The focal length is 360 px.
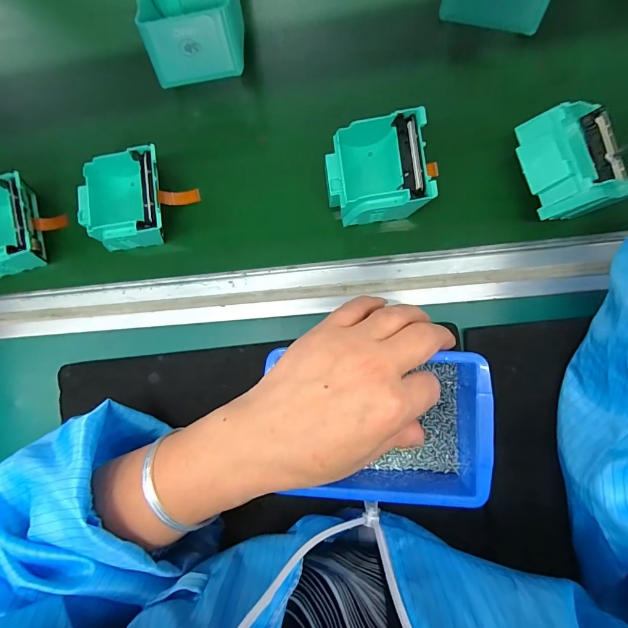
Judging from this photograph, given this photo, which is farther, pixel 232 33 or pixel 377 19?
pixel 377 19

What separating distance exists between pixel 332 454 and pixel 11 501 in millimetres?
216

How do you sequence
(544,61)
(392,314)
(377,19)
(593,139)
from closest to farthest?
(392,314), (593,139), (544,61), (377,19)

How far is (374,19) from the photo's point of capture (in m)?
0.339

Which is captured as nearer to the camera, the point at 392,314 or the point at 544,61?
the point at 392,314

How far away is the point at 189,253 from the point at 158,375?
126 millimetres

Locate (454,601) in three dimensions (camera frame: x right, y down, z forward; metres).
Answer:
(0.068, 0.138, 0.174)

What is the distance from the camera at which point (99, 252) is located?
14.19 inches

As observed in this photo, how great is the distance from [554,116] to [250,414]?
11.16 inches

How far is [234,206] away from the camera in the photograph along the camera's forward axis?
0.365m

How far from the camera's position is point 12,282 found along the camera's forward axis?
15.03 inches

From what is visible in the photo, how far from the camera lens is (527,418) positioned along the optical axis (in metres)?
0.276

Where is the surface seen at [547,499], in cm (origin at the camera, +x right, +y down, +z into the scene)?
(17.2, 13.7, 26.6)

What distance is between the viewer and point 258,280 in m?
0.319

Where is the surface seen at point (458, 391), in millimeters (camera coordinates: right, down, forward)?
(107, 58, 269)

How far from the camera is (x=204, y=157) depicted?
351mm

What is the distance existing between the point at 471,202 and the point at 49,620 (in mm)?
395

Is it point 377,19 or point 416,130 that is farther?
point 377,19

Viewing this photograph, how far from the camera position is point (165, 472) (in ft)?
0.713

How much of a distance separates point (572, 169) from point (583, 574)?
0.908 feet

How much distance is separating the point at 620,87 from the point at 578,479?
0.934ft

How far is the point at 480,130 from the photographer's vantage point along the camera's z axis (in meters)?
0.314

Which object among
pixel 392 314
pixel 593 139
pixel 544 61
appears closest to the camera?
pixel 392 314
